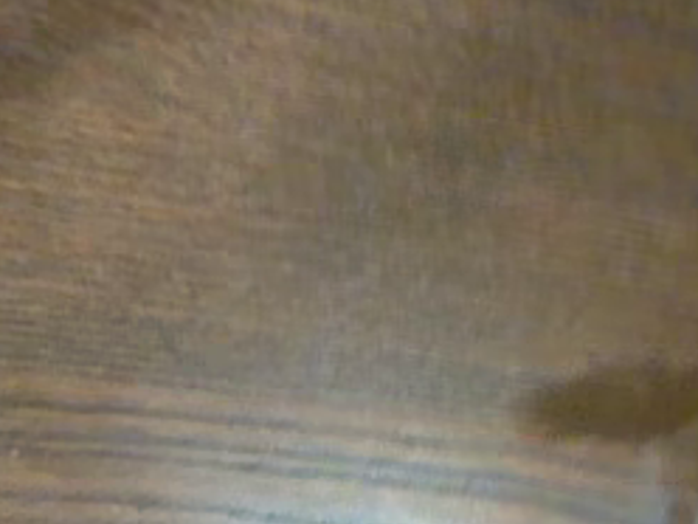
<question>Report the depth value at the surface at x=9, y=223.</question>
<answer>144 millimetres</answer>
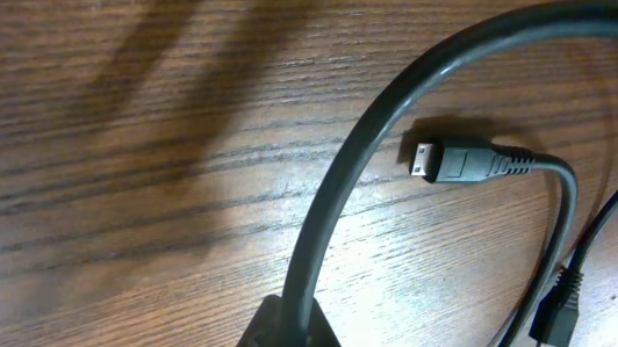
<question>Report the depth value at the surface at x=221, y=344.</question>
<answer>119 millimetres</answer>
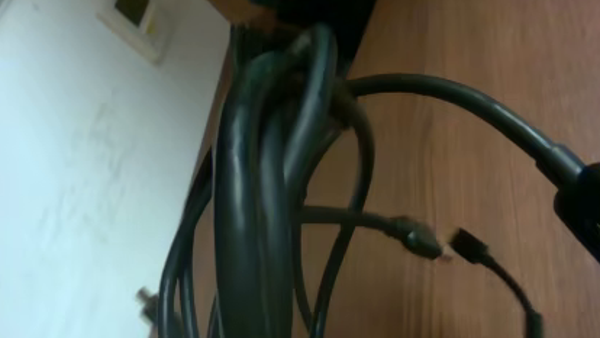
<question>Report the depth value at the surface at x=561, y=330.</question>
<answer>364 millimetres</answer>
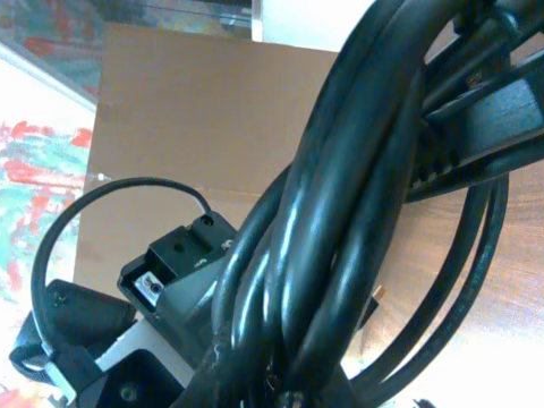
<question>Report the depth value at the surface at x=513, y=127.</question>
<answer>85 millimetres</answer>
